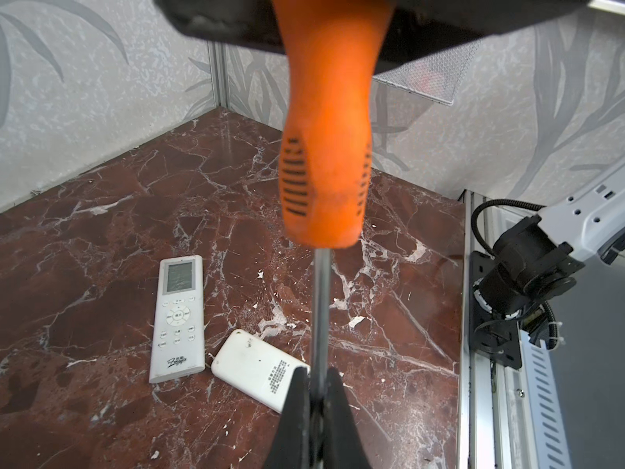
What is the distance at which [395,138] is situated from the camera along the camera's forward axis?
65.8 centimetres

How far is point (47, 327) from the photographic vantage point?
1.060ft

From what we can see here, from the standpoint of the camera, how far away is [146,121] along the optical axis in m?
0.626

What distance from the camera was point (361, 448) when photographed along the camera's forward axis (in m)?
0.060

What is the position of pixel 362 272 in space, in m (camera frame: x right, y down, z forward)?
(0.085, 0.060, 0.441)

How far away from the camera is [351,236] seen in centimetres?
6.4

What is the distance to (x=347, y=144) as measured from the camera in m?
0.055

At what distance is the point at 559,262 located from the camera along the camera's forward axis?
12.07 inches

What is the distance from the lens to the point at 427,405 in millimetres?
321

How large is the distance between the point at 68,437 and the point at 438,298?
48.2 centimetres

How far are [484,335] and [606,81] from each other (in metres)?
0.483

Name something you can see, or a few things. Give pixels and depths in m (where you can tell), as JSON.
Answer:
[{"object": "screwdriver", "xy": [327, 121]}, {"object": "face-down remote", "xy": [259, 371], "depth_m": 0.305}]

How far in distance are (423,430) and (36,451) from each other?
15.38 inches

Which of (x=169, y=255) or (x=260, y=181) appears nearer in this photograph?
(x=169, y=255)

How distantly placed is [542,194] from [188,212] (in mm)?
766

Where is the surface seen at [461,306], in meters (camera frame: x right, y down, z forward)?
(0.246, 0.110, 0.426)

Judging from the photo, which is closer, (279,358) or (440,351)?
(279,358)

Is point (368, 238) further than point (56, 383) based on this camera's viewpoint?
Yes
